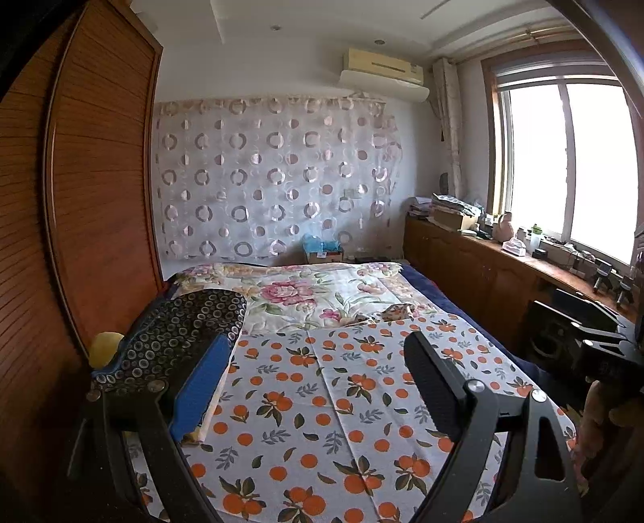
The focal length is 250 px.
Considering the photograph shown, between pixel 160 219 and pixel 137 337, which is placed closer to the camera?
pixel 137 337

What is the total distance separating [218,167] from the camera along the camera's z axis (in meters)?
1.868

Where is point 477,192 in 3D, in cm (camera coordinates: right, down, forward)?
(145.2, -70.6, 182.4)

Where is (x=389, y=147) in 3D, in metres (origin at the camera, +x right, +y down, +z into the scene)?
(0.688, -1.170, 2.070)

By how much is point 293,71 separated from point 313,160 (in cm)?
89.8

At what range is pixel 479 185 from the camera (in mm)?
1784

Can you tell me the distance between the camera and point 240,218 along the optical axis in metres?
2.063

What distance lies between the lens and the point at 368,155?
81.50 inches

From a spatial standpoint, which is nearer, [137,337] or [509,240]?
[137,337]

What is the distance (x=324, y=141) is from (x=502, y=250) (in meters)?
1.666

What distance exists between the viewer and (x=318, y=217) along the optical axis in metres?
2.202

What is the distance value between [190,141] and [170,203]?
22.74 inches

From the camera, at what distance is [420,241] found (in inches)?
84.92

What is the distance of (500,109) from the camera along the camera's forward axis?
136.0 cm

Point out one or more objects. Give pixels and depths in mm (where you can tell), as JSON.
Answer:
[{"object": "orange-print sheet", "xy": [322, 402], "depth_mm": 335}, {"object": "small crumpled patterned cloth", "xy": [398, 311], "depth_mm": 990}, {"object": "low wooden cabinet", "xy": [483, 274], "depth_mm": 1452}, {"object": "wooden wardrobe", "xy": [81, 200]}, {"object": "box", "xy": [322, 251], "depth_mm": 2106}, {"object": "floral quilt", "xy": [314, 290], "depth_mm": 1278}]

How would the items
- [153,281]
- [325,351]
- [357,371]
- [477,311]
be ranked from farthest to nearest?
[477,311], [153,281], [325,351], [357,371]

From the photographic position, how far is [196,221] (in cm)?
199.1

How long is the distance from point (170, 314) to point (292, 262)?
190.1cm
